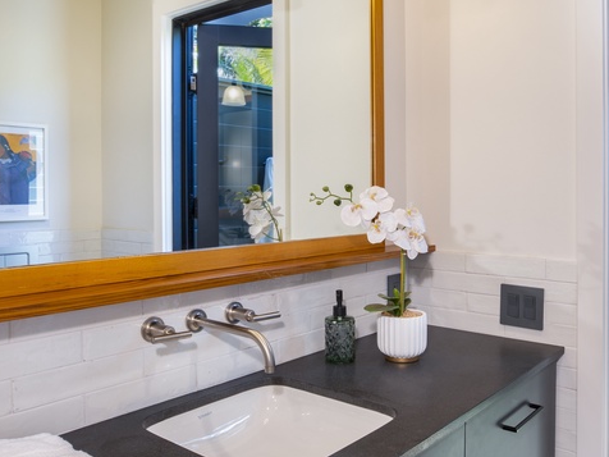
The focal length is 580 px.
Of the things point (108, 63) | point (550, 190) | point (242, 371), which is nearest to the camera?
point (108, 63)

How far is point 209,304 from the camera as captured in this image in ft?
4.49

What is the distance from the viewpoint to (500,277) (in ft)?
5.93

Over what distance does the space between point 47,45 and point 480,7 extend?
133 centimetres

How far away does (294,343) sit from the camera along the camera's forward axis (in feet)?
5.24

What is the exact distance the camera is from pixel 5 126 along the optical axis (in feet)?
3.37

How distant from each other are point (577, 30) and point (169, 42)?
3.77 ft

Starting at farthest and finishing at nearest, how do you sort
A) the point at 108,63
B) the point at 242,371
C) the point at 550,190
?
the point at 550,190 > the point at 242,371 > the point at 108,63

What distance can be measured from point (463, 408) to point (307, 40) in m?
1.07

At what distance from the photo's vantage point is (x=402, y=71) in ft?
6.52

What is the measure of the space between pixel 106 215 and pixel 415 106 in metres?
1.20

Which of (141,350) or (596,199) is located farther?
(596,199)

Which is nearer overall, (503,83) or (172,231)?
(172,231)

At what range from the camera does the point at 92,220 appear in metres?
1.16

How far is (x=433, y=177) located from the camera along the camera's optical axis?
1.96m

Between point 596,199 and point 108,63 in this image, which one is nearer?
point 108,63

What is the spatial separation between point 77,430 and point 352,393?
573 millimetres

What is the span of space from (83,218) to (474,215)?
4.01 feet

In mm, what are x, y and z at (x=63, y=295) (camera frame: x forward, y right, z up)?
(1075, -438, -120)

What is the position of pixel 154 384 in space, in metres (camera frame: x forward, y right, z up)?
(1.26, -0.32, -0.33)

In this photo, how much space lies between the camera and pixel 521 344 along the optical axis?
1.72m

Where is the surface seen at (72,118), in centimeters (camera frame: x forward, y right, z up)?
(112, -45, 21)

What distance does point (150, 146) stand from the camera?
1.26 meters
